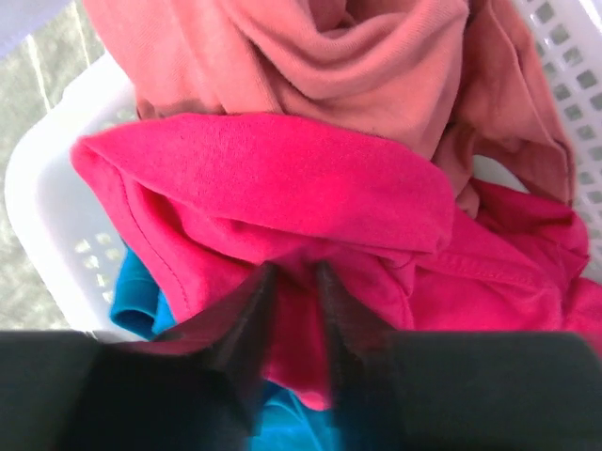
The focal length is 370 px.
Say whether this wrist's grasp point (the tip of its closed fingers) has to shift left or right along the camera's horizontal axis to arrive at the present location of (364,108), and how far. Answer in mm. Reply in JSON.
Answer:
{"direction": "right", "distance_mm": 24}

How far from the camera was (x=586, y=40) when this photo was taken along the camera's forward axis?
0.466 ft

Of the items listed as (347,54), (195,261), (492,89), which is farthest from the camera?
(492,89)

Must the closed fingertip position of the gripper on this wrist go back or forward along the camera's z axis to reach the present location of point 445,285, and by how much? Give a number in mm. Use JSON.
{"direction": "forward", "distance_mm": 33}

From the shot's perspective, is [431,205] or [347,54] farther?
[431,205]

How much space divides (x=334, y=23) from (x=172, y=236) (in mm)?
94

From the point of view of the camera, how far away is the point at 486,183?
0.197 meters

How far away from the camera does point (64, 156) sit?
0.179 metres

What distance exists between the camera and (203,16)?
0.358 feet

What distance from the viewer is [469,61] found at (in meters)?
0.169

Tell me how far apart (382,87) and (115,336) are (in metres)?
0.172

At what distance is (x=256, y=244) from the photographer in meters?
0.129

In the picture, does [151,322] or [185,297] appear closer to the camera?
[185,297]

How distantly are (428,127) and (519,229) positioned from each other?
9.5 cm

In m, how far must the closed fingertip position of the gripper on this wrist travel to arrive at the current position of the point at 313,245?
0.020

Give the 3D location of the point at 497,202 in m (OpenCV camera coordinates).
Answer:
(0.099, -0.011, 0.194)

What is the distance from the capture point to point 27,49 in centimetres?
28.2

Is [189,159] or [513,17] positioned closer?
[189,159]

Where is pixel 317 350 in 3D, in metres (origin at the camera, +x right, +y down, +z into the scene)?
(0.003, 0.047, 0.137)

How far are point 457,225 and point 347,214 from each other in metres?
0.078

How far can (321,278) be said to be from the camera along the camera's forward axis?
0.402ft

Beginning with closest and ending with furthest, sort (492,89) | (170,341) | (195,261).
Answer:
1. (170,341)
2. (195,261)
3. (492,89)

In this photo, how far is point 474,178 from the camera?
0.661 ft

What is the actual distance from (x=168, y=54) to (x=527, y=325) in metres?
0.197

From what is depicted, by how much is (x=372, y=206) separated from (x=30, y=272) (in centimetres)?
31.7

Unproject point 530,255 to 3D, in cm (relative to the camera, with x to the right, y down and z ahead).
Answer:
(11.1, 1.6, 18.3)

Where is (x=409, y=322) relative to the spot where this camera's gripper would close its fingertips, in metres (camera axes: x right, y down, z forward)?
(0.047, 0.023, 0.004)
